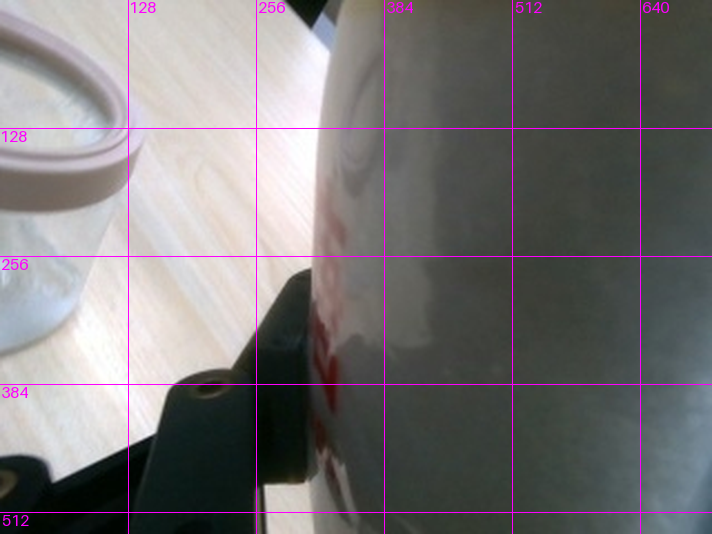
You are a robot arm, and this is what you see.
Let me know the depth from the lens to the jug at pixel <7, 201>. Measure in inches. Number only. 5.3
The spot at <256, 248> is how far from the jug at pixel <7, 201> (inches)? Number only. 6.8
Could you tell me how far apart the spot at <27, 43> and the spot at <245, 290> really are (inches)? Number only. 5.7
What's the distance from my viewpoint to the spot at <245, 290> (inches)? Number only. 10.8
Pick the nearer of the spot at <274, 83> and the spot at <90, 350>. spot at <90, 350>
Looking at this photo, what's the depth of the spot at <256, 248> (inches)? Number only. 11.9
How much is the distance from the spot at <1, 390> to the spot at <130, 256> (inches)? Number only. 3.3
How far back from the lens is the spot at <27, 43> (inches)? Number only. 6.6
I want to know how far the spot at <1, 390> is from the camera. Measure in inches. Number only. 7.1
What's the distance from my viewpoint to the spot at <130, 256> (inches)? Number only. 9.7
